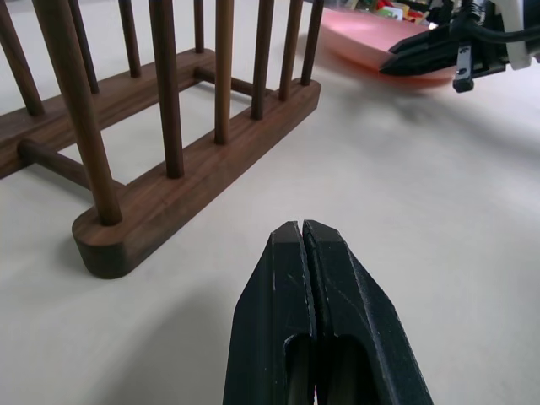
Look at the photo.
Operator: Does pixel (201, 159) sit beyond the 4 inches mark from the camera? Answer in JSON.
Robot: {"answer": true}
Operator: What's the distance from my viewpoint to pixel (310, 280) (inches)? Answer in JSON.
Robot: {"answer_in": 2.7}
Operator: Between pixel (310, 280) and pixel (32, 218), how far is it (inches)? Answer in JSON.
Robot: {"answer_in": 5.3}
Operator: Depth of pixel (478, 54) from the viewer (inches)? Answer in JSON.
Robot: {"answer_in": 9.5}
Operator: please estimate depth for pixel (187, 251)
(Unit: inches) Answer in JSON.
Robot: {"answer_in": 5.5}
